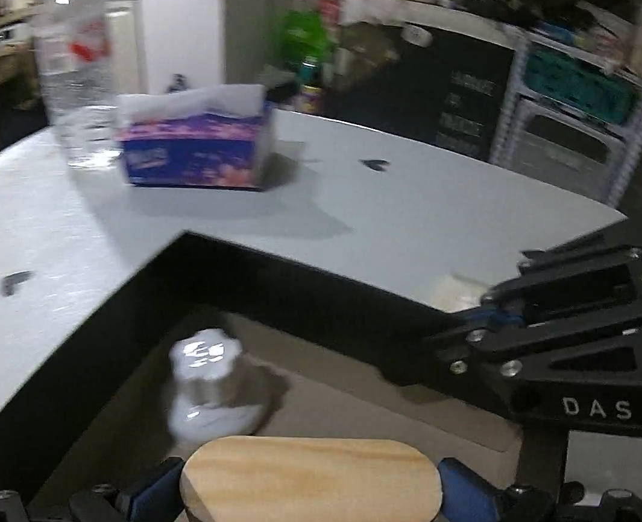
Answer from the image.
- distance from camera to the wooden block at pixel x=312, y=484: 11.6 cm.
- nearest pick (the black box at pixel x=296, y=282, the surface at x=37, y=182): The black box at pixel x=296, y=282.
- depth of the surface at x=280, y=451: 12.6 cm.
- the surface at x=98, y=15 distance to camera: 33.2 cm.
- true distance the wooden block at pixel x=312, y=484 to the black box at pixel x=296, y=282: 8.6 cm.
